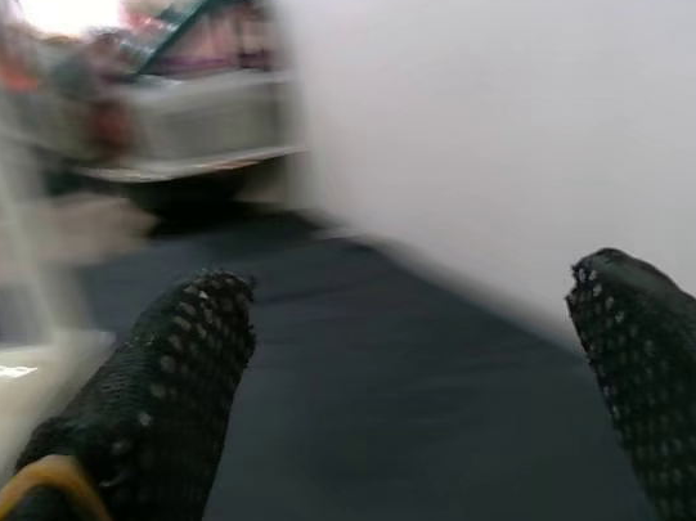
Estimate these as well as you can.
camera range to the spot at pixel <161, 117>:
888 millimeters.
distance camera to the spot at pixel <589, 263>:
90 millimeters.
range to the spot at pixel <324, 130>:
810 millimeters.
